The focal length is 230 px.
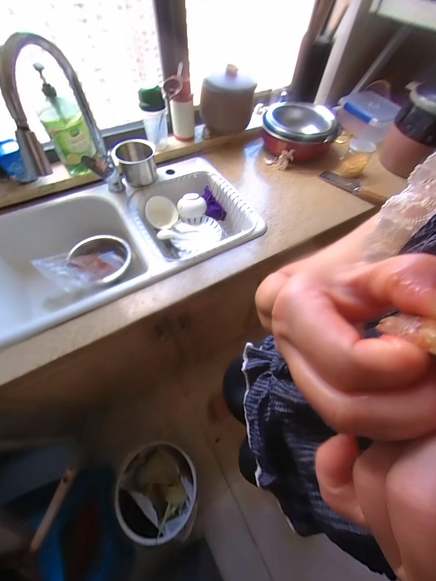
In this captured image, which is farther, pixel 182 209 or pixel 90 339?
pixel 182 209

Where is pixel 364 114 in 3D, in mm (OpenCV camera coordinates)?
(646, -779, 1015)

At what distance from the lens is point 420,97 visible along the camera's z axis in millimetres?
815

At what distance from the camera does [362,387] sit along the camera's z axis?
3.20 inches

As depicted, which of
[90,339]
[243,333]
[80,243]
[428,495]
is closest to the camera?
[428,495]

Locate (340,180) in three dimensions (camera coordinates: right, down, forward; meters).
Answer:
(0.474, -0.423, 0.886)

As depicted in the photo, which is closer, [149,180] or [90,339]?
[90,339]

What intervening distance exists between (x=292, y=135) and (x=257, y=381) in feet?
2.937

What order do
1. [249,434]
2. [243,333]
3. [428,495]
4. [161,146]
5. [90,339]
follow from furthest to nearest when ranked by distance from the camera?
[243,333] > [161,146] > [90,339] > [249,434] > [428,495]

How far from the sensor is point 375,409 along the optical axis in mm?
78

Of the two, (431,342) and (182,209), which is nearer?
(431,342)

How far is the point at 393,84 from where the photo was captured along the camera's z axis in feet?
3.582

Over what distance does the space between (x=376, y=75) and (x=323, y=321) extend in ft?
5.209

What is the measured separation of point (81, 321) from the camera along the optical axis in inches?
22.76

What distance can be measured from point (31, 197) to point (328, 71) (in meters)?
1.569

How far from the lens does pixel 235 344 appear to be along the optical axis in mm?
1278

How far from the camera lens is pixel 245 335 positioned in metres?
1.267

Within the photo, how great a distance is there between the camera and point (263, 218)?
778mm

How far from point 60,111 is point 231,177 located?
0.565 meters

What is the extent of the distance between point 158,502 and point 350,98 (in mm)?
1911

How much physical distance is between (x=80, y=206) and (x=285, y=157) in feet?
2.569

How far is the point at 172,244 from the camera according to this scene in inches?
31.49

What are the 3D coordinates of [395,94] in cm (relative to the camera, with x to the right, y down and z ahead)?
(83.0, -91.4, 107.1)
